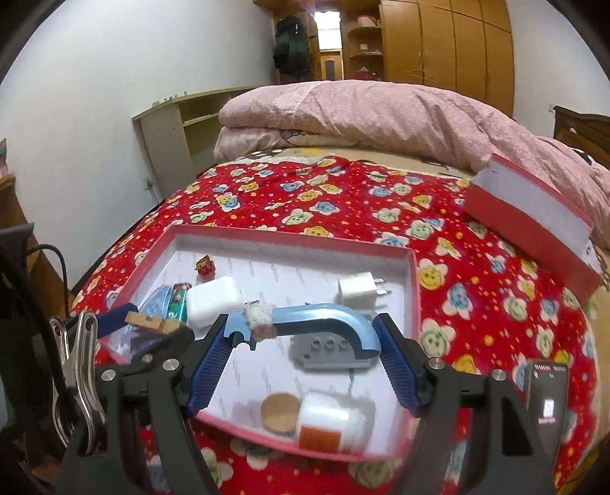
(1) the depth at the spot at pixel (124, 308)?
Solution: 0.163 m
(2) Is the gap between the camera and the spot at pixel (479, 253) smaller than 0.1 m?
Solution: no
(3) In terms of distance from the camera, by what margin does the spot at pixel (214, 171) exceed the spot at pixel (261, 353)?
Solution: 0.360 m
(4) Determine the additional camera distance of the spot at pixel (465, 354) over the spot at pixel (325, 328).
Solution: 0.044 m
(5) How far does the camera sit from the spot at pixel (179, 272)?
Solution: 0.248 m
